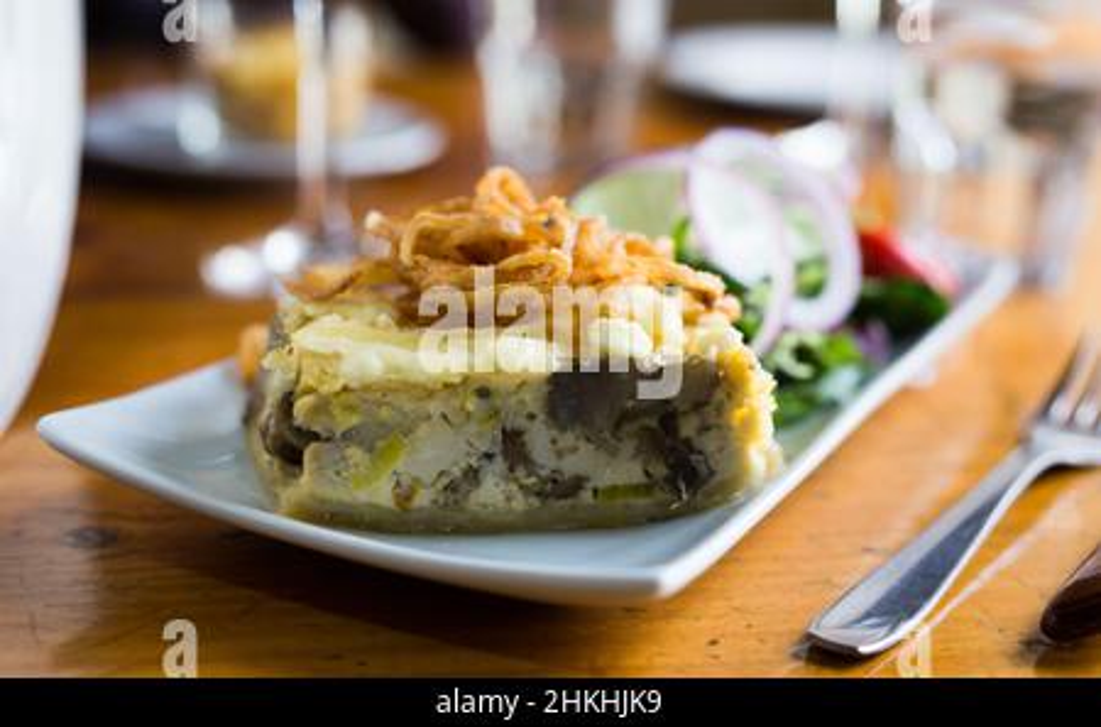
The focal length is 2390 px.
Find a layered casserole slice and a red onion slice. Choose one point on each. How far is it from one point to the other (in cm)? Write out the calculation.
Layered casserole slice: at (507, 375), depth: about 56.0 cm
Red onion slice: at (811, 201), depth: about 69.7 cm
Difference across the image: about 9.9 cm
Depth difference = 69.7 - 56.0 = 13.7 cm
Total distance = sqrt(difference across the image^2 + depth difference^2) = sqrt(9.9^2 + 13.7^2) = 16.9 cm
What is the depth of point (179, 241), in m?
0.826
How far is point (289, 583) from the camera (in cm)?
55.3
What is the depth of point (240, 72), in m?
0.921
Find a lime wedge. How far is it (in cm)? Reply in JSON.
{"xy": [634, 199], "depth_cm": 70.4}
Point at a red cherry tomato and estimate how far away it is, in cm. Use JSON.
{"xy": [904, 260], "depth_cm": 72.1}
